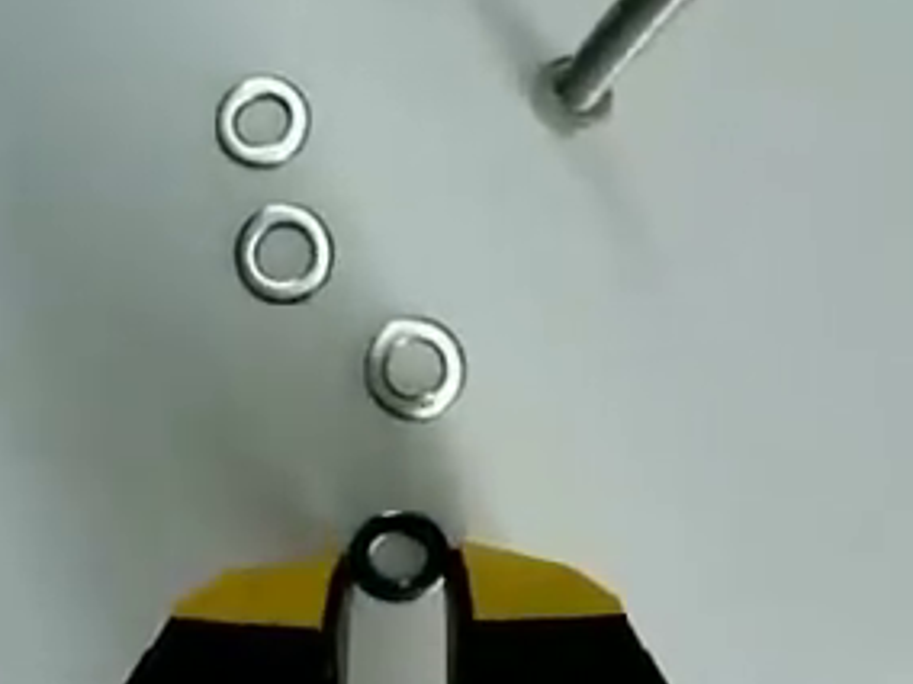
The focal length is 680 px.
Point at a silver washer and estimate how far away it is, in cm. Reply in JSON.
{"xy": [278, 219], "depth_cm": 13.3}
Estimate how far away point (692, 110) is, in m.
0.142
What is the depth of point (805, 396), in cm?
13.3
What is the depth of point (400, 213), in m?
0.135
